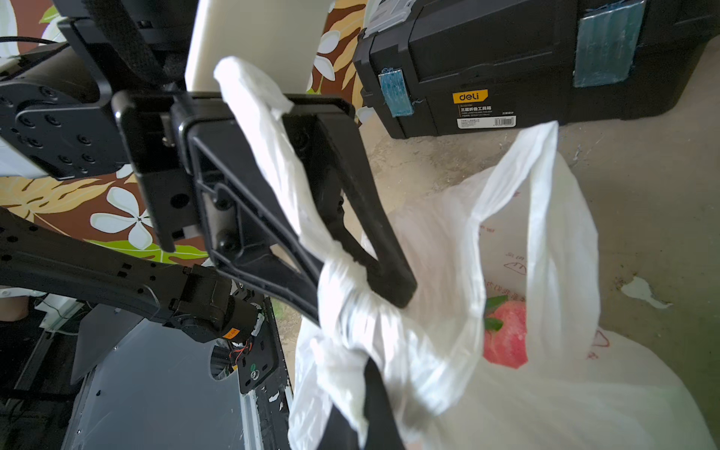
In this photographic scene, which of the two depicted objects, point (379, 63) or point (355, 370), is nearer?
point (355, 370)

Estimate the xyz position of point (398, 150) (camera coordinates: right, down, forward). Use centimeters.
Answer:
(8.1, -13.9, 51.1)

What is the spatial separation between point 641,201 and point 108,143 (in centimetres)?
47.1

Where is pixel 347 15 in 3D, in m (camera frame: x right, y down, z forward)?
(-0.025, -0.427, 0.553)

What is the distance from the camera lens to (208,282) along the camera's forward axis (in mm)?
365

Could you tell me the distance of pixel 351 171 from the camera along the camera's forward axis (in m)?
0.101

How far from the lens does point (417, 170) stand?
456 mm

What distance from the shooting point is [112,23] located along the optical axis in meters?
0.109

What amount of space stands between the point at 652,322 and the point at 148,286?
0.526 m

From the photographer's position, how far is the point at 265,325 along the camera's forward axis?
1.441 ft

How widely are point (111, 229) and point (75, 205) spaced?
2.80 inches

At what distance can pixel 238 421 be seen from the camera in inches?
14.79

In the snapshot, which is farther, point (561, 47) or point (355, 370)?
point (561, 47)

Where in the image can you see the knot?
(342, 284)

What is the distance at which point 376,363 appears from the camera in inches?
3.06

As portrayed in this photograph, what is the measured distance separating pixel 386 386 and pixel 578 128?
430 mm

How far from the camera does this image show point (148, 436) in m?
0.453

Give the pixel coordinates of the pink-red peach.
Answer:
[504, 335]

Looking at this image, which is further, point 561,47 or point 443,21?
point 443,21
